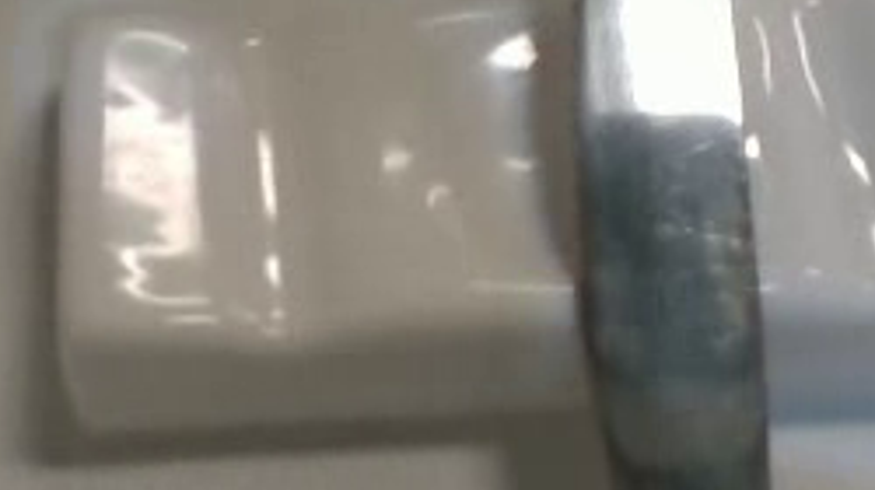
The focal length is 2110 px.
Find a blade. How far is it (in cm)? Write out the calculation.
Pixel: (670, 285)
Edges: (582, 292), (756, 280)
Size in the image = sqrt((756 - 582)^2 + (292 - 280)^2) = 174 px
Physical size ≈ 1.7 cm
Depth = focal length * physical size / size in the image = 2110 * 1.7 / 174 = 20.6 cm
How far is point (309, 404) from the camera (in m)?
0.215
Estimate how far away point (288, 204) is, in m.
0.214
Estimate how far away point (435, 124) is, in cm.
21.7
